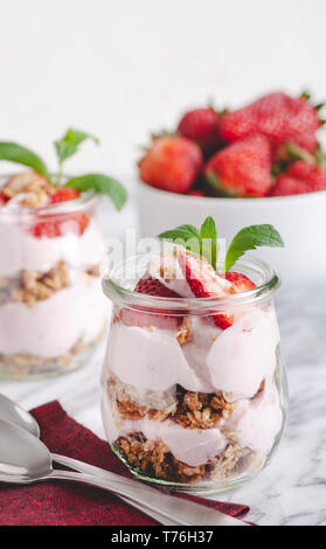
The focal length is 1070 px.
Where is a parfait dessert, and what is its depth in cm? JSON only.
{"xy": [194, 366], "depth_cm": 43.5}
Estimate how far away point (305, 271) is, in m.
0.652
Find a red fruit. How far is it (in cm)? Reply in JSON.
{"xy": [274, 120], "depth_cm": 68.3}
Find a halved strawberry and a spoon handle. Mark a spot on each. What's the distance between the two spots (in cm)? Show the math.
Halved strawberry: at (206, 283), depth ≈ 44.2 cm
Spoon handle: at (154, 500), depth ≈ 43.1 cm
Difference across the image ≈ 9.0 cm
Depth difference = 44.2 − 43.1 = 1.1 cm
Total distance = √(difference across the image² + depth difference²) = √(9.0² + 1.1²) = 9.1 cm
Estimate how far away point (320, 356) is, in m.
0.589
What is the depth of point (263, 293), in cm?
45.0
